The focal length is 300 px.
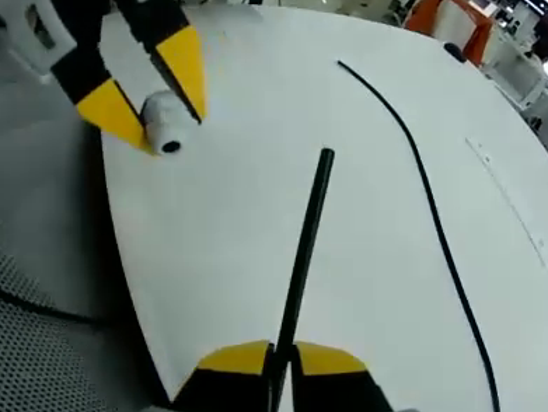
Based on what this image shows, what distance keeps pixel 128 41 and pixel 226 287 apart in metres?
0.400

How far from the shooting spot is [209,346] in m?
0.194

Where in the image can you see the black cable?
[306, 238]

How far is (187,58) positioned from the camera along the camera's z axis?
120 mm

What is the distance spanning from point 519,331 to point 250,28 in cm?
64.0

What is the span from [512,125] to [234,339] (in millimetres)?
908

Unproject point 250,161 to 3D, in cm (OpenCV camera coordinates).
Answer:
(-2.4, -4.4, 29.5)

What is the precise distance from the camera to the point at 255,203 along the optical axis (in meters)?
0.270

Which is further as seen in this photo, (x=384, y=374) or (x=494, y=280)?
(x=494, y=280)

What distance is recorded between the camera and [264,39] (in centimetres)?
44.9

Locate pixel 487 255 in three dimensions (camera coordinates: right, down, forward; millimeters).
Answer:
(283, 65, 317)

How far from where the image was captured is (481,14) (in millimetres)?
1451

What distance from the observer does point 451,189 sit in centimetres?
36.5

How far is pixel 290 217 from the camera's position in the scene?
0.891 ft

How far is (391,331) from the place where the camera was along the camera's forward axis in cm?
23.3

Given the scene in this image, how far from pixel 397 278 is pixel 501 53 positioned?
243.9cm

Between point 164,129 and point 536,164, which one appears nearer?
point 164,129

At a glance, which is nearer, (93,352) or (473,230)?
(93,352)
